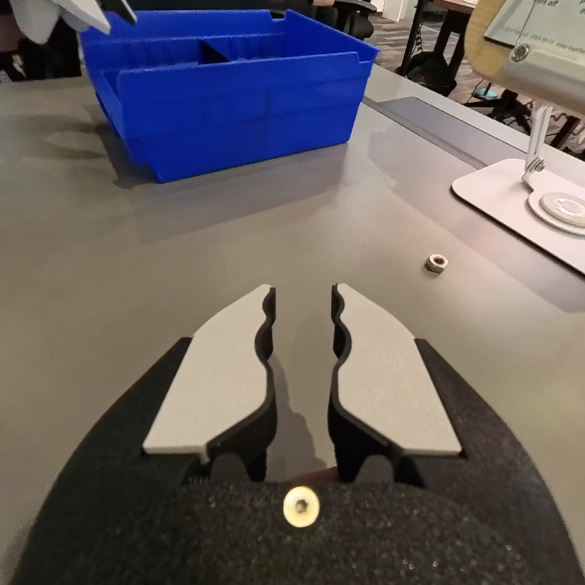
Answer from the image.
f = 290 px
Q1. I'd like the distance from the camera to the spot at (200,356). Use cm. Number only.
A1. 8.6

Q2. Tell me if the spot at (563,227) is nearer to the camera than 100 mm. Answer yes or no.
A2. no

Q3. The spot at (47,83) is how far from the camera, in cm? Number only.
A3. 49.2

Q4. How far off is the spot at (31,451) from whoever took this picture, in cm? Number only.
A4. 15.9

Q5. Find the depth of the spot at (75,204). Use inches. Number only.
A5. 11.8

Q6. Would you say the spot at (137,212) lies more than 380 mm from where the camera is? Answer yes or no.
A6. no

